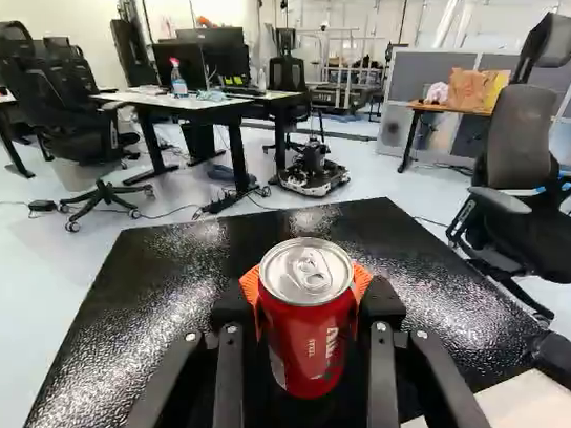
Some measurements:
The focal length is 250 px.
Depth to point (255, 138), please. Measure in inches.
That's 160.2in.
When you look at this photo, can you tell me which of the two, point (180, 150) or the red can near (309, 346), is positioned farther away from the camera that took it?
Point (180, 150) is the farther one.
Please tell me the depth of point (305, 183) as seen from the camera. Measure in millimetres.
About 2228mm from the camera.
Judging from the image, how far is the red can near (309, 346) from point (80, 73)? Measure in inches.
Around 116.8in.
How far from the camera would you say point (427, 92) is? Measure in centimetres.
About 262.0cm.
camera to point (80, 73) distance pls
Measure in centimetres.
About 223.3cm from the camera.
